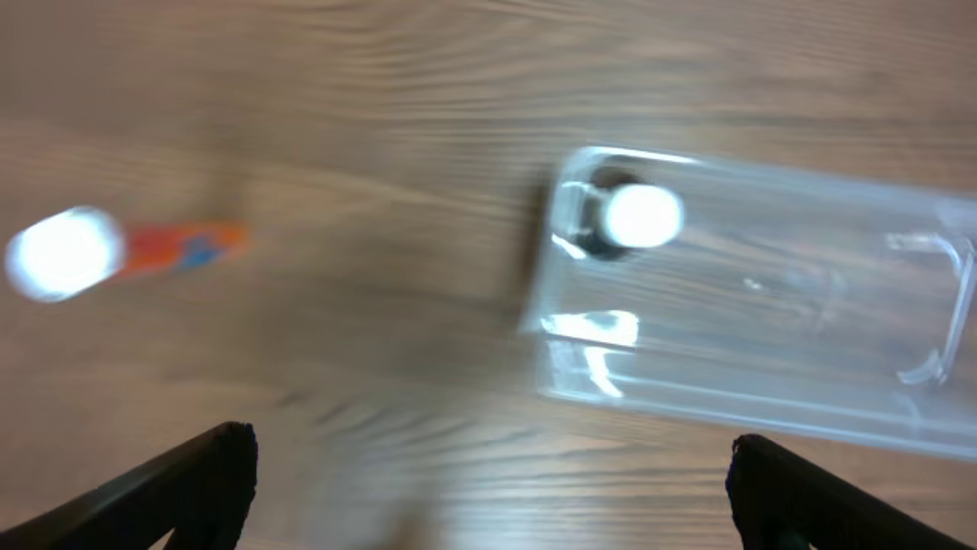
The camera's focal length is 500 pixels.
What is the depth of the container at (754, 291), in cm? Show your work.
Real size ≈ 18.4 cm
Opposite edges: (744, 424), (782, 169)
Size in pixels = √((782 − 744)² + (424 − 169)²) = 258 px
Depth = focal length × real size / size in pixels = 500 × 18.4 / 258 = 35.7 cm
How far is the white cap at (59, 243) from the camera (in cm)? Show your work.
Real size ≈ 3.3 cm
Opposite edges: (47, 219), (82, 289)
Size in pixels = √((82 − 47)² + (289 − 219)²) = 78 px
Depth = focal length × real size / size in pixels = 500 × 3.3 / 78 = 21.2 cm
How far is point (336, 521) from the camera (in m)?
0.374
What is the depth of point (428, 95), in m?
0.335
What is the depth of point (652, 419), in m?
0.361
